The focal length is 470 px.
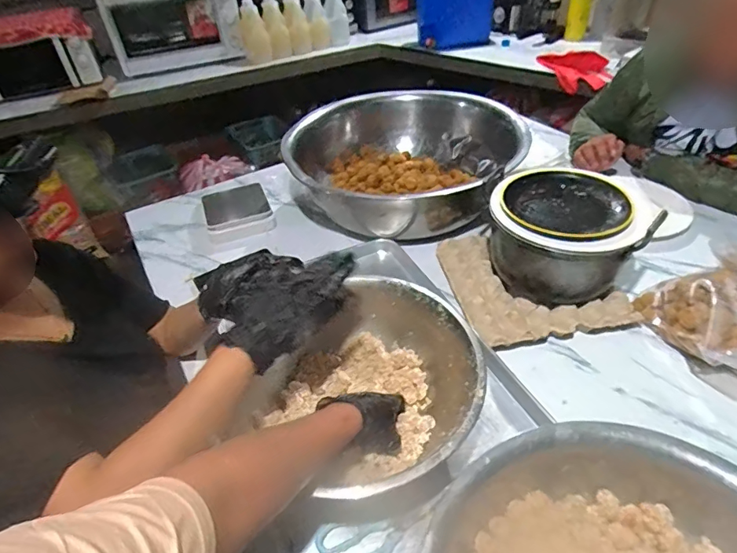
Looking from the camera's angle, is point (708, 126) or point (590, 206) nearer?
point (590, 206)

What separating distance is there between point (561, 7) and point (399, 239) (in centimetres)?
189.8

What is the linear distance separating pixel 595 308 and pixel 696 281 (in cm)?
15.5

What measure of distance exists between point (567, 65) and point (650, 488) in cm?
172.9

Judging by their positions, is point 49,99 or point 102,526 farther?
point 49,99

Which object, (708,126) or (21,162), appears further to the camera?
(708,126)

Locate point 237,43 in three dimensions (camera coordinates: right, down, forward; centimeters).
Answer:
(-65.6, -116.9, 233.4)

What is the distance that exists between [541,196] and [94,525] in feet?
2.584

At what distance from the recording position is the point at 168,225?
1.161 m

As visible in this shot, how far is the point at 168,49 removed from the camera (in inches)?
93.73

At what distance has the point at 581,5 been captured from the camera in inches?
85.23

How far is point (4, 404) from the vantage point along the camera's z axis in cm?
57.4

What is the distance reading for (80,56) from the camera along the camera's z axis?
211.6 cm

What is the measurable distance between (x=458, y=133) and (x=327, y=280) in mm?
860

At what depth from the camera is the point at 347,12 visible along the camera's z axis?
253.6 centimetres

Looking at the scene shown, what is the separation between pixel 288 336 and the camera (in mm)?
561

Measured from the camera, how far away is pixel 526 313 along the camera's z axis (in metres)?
0.807

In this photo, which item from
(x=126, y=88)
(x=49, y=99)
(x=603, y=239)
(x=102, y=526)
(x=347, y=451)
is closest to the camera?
(x=102, y=526)

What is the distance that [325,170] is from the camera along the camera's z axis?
51.08 inches

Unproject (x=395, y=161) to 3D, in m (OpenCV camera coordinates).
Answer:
(0.074, -0.314, 1.268)

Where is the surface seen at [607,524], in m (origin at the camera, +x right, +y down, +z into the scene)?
(0.274, 0.284, 0.533)

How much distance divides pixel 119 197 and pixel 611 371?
229.9 cm

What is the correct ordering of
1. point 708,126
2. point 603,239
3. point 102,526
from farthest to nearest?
point 708,126 → point 603,239 → point 102,526
